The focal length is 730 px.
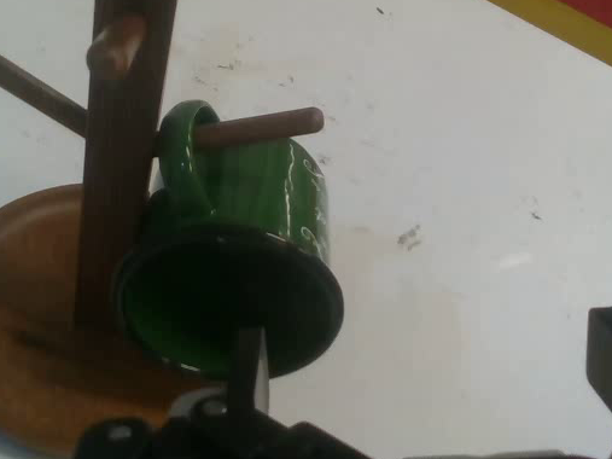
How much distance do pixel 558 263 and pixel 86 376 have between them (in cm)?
30.8

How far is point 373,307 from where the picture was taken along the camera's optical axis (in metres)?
0.423

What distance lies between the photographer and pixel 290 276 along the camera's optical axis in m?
0.275

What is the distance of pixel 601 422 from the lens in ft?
1.379

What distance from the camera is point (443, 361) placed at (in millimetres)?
414

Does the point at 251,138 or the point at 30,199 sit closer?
the point at 251,138

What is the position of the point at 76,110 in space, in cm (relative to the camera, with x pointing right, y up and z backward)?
(-8.1, 4.2, -25.7)

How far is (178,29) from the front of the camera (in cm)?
51.7

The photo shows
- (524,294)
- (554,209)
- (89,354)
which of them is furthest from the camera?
(554,209)

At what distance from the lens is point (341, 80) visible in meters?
0.535

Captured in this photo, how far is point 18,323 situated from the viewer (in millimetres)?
341

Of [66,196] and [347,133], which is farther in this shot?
[347,133]

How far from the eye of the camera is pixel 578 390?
0.429 metres

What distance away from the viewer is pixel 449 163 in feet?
1.687

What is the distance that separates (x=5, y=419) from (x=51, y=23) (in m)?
0.278

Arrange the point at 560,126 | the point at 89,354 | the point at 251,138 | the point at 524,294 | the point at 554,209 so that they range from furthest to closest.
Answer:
1. the point at 560,126
2. the point at 554,209
3. the point at 524,294
4. the point at 89,354
5. the point at 251,138

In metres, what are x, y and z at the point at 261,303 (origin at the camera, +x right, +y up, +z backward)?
(-0.018, -0.030, -0.296)

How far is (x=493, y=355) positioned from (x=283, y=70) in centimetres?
24.5

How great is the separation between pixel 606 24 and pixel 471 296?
0.578 m

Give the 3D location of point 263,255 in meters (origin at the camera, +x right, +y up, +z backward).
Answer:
(-0.015, -0.010, -0.267)

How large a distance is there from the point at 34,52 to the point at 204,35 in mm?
118

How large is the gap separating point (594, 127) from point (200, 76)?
31.6 centimetres

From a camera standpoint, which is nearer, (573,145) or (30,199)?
(30,199)
